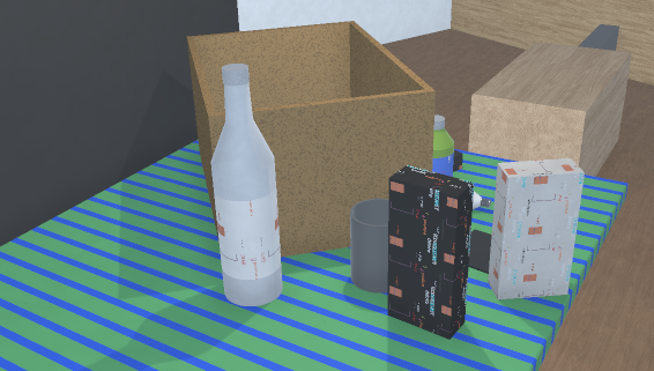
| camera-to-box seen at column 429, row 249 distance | 82.2 centimeters |
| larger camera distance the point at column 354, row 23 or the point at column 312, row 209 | the point at column 354, row 23 |
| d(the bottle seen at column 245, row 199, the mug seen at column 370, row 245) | 17.1 centimeters |
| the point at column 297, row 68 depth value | 132.0 centimeters |
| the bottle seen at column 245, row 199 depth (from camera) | 85.4 centimeters |
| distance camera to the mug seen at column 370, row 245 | 91.3 centimeters |
